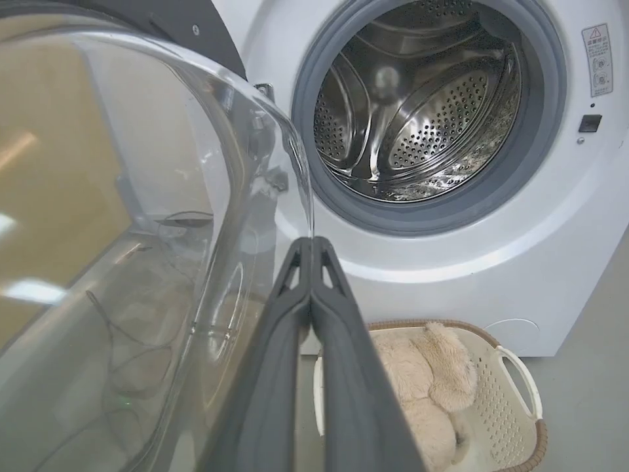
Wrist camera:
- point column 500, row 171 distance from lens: 44cm
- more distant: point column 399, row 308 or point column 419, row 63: point column 419, row 63
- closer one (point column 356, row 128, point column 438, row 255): point column 438, row 255
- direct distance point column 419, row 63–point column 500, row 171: 36cm
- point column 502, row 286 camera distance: 52cm
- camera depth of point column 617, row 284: 79cm
